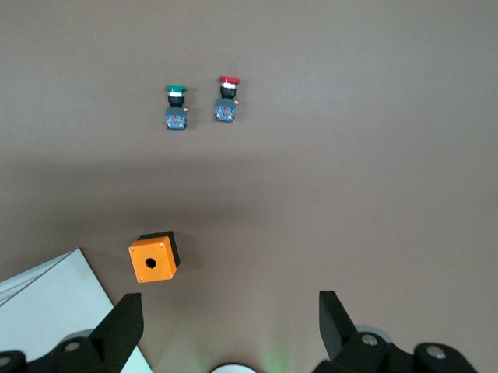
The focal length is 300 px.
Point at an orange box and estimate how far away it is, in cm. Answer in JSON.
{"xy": [152, 252], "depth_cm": 58.1}
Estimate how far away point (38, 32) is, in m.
0.552
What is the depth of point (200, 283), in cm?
66.3
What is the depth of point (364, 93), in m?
0.559
